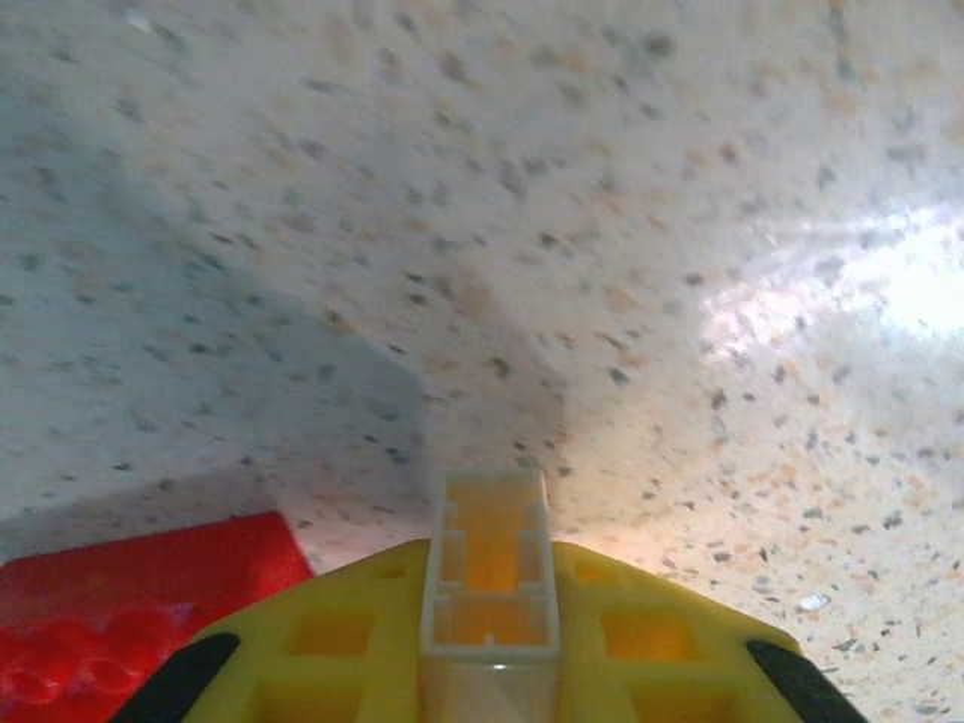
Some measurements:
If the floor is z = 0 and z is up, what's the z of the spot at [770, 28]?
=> 0.0 inches
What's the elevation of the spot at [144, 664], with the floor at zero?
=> 0.9 inches
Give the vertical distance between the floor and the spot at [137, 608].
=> 0.7 inches
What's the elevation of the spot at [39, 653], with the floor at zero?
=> 0.8 inches
